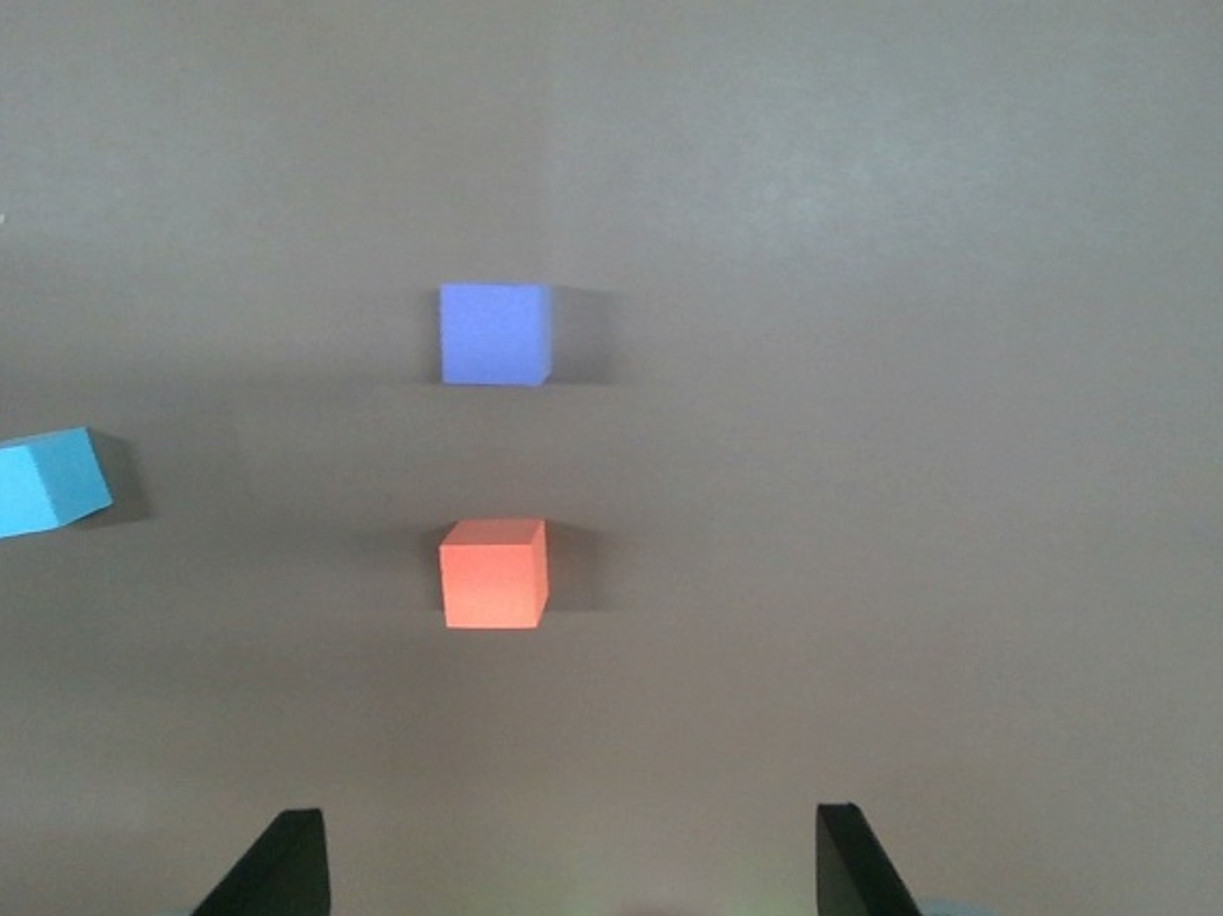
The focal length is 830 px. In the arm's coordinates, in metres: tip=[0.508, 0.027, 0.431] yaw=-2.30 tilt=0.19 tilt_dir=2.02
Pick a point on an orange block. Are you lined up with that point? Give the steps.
Orange block: pixel (496, 588)
Spot straight below the gripper: (650, 424)
Error right in the picture ≈ -0.101 m
Error up in the picture ≈ -0.100 m
Picture right, in the arm's axes = (cos(yaw), sin(yaw)) = (cos(-2.30), sin(-2.30)) = (-0.666, -0.746)
Picture up, in the arm's axes = (-sin(yaw), cos(yaw)) = (0.746, -0.666)
Move = error right × picture right + error up × picture up = -0.101 × (-0.666, -0.746) + (-0.100) × (0.746, -0.666) = (-0.007, 0.142) m
Goal = tip + move = (0.508, 0.027) + (-0.007, 0.142) = (0.501, 0.169) m
Length of the move = √((-0.007)² + 0.142²) = 0.142 m
Lined up (within 0.02 m)? 0.142 ≥ 0.02, so no
